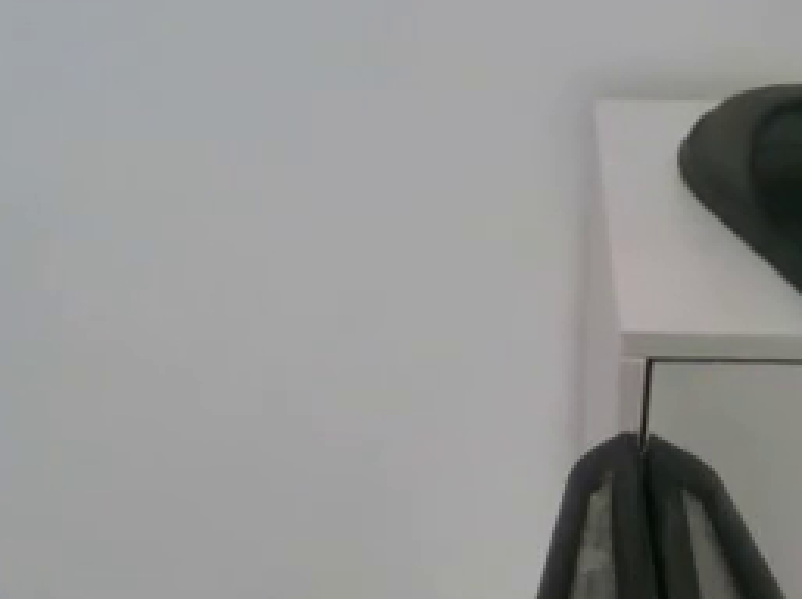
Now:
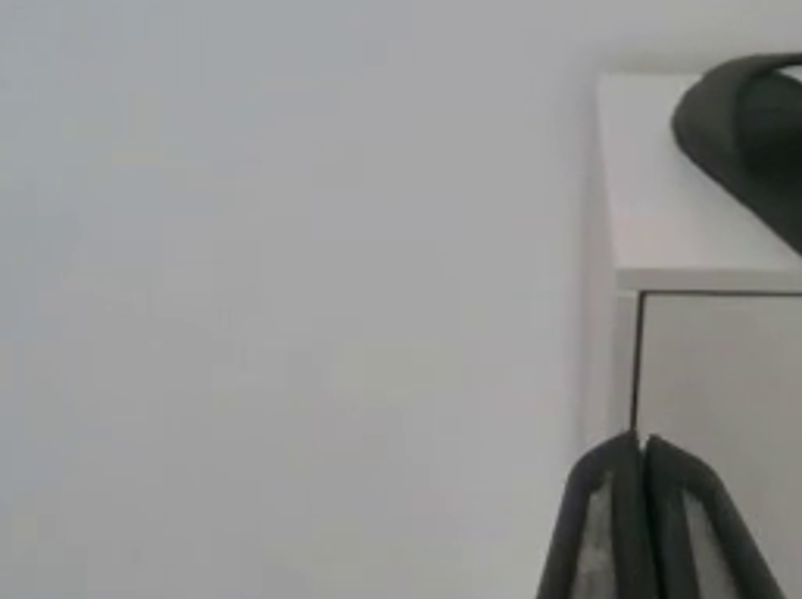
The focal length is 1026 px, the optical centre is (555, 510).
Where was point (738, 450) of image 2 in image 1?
[752, 527]
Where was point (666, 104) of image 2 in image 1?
[673, 135]
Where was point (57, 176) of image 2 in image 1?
[18, 202]
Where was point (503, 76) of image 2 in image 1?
[497, 99]
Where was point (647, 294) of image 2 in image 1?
[655, 361]
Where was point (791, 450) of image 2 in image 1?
out of view
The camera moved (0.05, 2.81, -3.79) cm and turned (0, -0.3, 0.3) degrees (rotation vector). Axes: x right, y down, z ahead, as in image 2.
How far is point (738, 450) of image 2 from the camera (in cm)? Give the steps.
Same point in image 1: (752, 527)
Lens distortion: small
Without the rotation = (752, 527) rotated by (0, 0.3, -0.3) degrees = (758, 526)
Parallax in y = 526 - 450 = 76 px
Pixels from centre = 526 - 510 = 16 px
Depth = (focal length × move down - pixels from centre × move ahead) / parallax = (1026 × 2.81 - 16 × (-3.79)) / 76 = (2883.06 - (-60.64)) / 76 = 2943.7 / 76 = 38.7 cm
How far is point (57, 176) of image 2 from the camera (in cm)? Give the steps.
Same point in image 1: (18, 202)
Lens distortion: small
Without the rotation = (18, 202) rotated by (0, 0.3, -0.3) degrees = (23, 206)
Parallax in x = 23 - 57 = -34 px
Pixels from centre = 23 - 555 = -532 px
Depth = (focal length × move right - pixels from centre × move ahead) / parallax = (1026 × 0.05 - (-532) × (-3.79)) / (-34) = (51.3 - 2016.28) / (-34) = -1964.98 / (-34) = 57.8 cm
